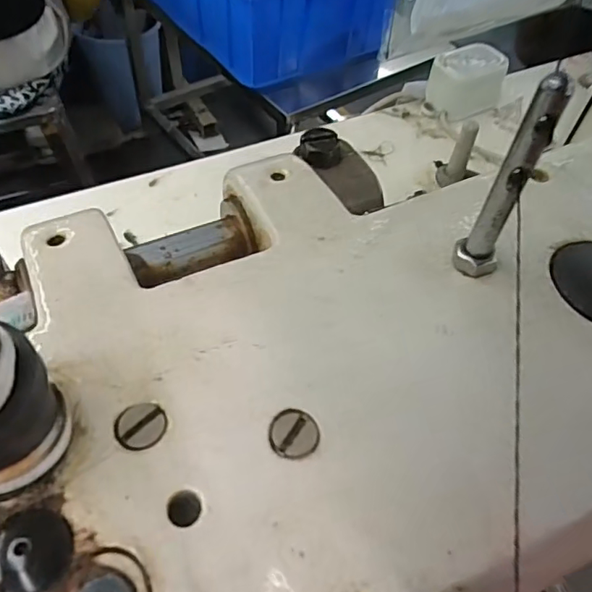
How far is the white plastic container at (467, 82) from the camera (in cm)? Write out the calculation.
Opposite edges: (426, 83), (502, 83)
Physical size: about 7.7 cm
Size in pixels = 502 - 426 = 76 px
Focal length: about 530 px
Distance = focal length * physical size / size in pixels = 530 * 7.7 / 76 = 53.7 cm
